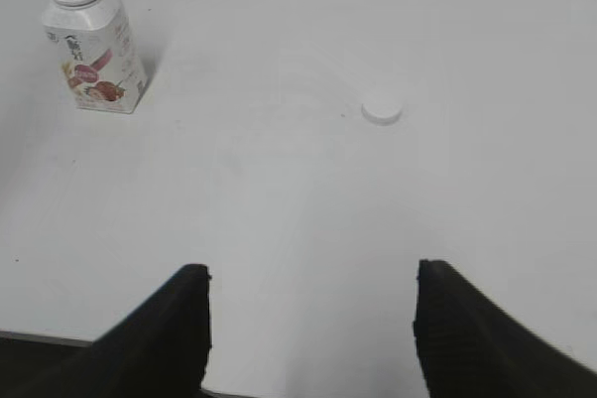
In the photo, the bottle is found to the left of the gripper.
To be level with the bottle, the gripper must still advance 12.6 inches.
